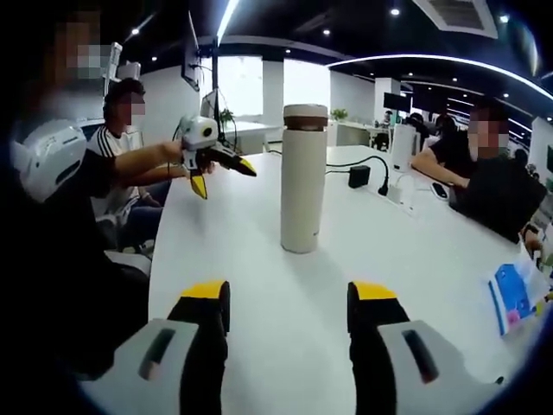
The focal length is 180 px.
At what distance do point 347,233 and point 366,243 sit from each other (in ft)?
0.15

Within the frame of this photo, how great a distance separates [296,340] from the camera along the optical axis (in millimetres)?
166

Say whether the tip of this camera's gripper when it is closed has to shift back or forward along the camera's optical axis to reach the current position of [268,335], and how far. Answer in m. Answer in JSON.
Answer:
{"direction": "forward", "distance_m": 0.043}

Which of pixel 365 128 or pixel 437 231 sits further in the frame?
pixel 365 128

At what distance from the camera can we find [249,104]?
13.941ft

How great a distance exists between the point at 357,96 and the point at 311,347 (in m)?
6.99

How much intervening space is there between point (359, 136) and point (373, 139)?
34.9cm

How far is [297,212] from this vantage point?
0.858ft

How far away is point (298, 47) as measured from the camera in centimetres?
349.2

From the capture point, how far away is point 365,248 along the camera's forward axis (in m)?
0.30

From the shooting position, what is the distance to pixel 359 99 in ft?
17.96

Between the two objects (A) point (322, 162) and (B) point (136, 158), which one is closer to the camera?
(A) point (322, 162)

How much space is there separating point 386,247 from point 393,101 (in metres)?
4.01

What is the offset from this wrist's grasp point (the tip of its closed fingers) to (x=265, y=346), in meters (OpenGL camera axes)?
(-0.036, -0.110, -0.030)

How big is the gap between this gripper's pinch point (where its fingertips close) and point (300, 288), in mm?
126

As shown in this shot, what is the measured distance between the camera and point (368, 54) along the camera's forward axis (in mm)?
3274

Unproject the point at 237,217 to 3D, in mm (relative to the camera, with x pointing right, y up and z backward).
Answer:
(-111, -36, -394)

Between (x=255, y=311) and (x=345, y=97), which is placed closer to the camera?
(x=255, y=311)

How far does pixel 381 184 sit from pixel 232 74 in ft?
15.82

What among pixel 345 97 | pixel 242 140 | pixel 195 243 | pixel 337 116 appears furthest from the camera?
pixel 345 97

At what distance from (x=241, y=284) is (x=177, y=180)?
1.823 ft

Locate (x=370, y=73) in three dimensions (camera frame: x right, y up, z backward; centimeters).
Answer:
(296.7, 456.7, -481.8)

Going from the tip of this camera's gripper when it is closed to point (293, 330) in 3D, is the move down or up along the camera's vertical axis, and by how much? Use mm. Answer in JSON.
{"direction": "down", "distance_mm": 100}

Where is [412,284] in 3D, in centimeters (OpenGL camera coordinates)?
(19.8, -13.2, -21.4)

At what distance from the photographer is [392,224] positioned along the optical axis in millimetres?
361

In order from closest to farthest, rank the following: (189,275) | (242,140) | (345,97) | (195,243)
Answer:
(189,275) < (195,243) < (242,140) < (345,97)

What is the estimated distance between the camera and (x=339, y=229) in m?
0.35
